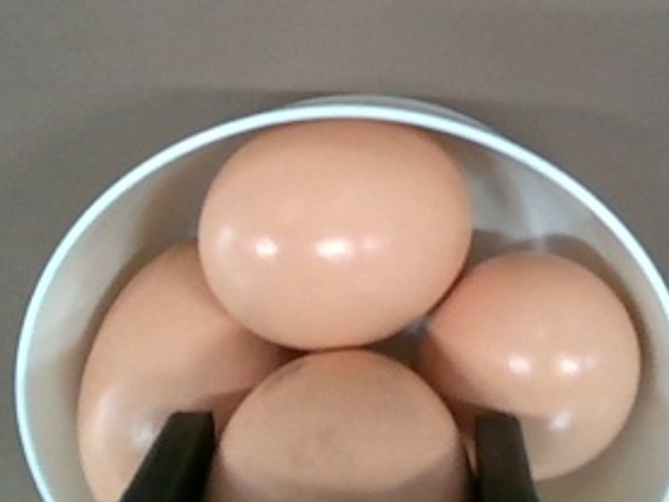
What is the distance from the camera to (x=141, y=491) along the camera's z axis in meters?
0.139

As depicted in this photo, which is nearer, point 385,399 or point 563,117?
point 385,399

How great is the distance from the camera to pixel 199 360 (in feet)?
0.561

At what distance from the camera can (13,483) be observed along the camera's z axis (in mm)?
241

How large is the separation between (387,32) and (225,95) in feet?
0.117

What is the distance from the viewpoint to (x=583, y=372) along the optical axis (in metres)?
0.165

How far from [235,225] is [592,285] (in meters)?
0.067

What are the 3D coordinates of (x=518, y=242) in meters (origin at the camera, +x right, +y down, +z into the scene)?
(0.038, -0.002, 0.190)

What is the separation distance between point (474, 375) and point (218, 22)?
0.084 metres

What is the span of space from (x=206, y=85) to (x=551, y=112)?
2.79 inches

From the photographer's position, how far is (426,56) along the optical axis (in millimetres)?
184

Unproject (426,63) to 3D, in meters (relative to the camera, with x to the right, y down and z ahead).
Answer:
(0.018, -0.038, 0.185)

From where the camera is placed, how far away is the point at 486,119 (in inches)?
7.41

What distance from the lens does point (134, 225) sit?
7.10 inches

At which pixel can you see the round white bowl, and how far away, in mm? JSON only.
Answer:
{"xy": [667, 377], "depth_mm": 172}

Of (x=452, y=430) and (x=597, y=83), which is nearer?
(x=452, y=430)

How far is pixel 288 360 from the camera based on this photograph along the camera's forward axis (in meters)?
0.177

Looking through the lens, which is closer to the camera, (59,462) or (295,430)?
(295,430)
